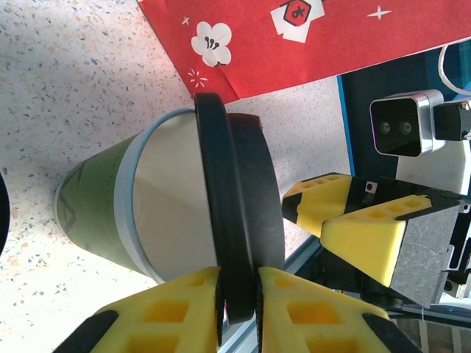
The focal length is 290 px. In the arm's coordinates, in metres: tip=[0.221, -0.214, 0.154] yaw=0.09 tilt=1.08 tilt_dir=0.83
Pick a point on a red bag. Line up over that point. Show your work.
Red bag: at (236, 49)
Going straight down, the gripper lands at: (85, 257)
Offset right in the image ~ 0.085 m
Offset up in the image ~ 0.153 m
Image right, in the arm's axes = (cos(yaw), sin(yaw)) = (cos(0.09), sin(0.09)) = (0.996, 0.090)
Image up, in the arm's axes = (-sin(yaw), cos(yaw)) = (-0.090, 0.996)
Move = offset right * image right + offset up * image up = 0.085 * (0.996, 0.090) + 0.153 * (-0.090, 0.996) = (0.071, 0.160) m
Goal = tip + move = (0.221, -0.214) + (0.071, 0.160) = (0.292, -0.054) m
Distance to move = sqrt(0.071**2 + 0.160**2) = 0.175 m
Lined up before the move (within 0.02 m)? 0.175 >= 0.02, so no
